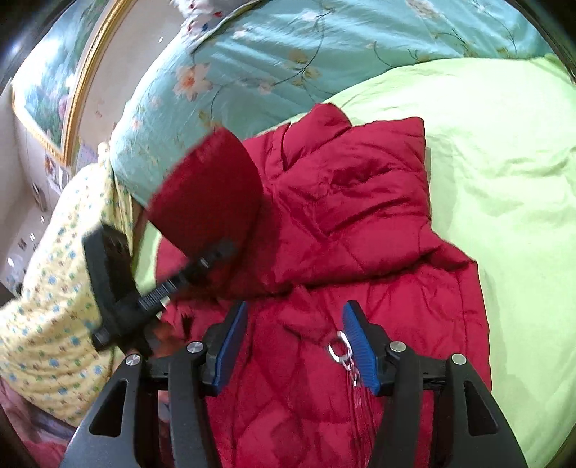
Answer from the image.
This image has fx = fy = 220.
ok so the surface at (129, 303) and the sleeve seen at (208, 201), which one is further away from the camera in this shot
The sleeve seen at (208, 201), by depth.
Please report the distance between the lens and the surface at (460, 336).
The camera is 0.096 m from the surface at (460, 336).
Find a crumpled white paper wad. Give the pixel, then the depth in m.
I don't see any crumpled white paper wad in this image.
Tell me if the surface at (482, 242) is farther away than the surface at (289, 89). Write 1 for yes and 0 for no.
0
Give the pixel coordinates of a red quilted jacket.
(360, 223)
